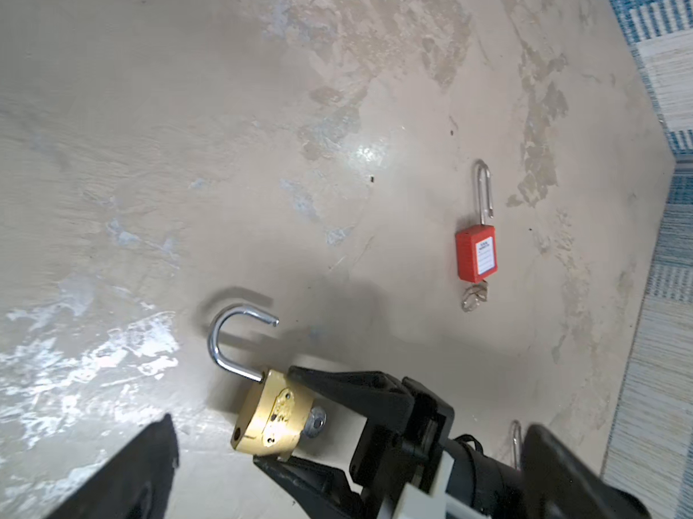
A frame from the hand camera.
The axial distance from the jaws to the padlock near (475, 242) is 10 inches.
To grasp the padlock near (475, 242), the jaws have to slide right.
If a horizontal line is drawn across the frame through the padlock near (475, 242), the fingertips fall below it.
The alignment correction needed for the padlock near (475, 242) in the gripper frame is 5 inches right and 4 inches down.
